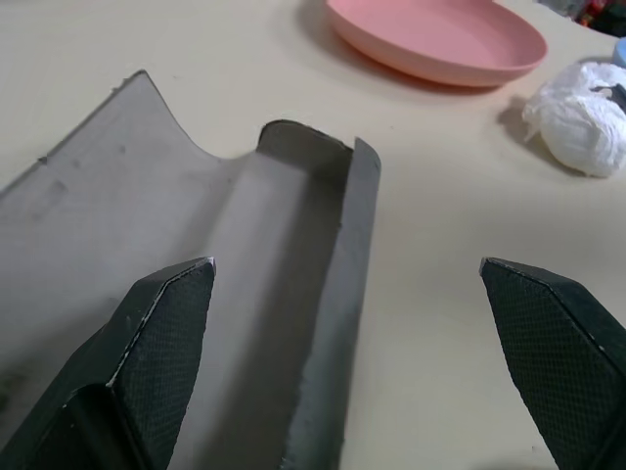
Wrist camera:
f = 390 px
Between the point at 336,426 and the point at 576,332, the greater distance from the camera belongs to the point at 336,426.
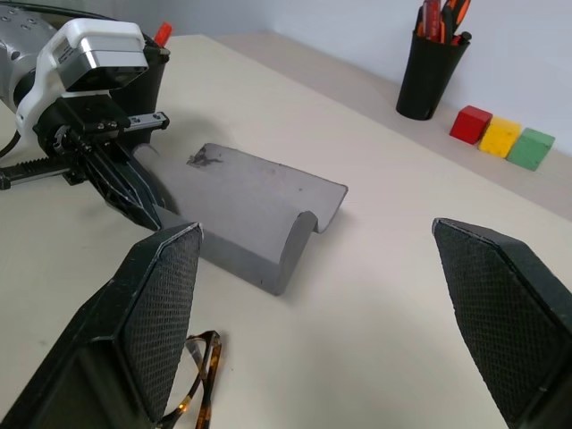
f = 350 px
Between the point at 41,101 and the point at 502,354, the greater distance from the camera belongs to the point at 41,101.
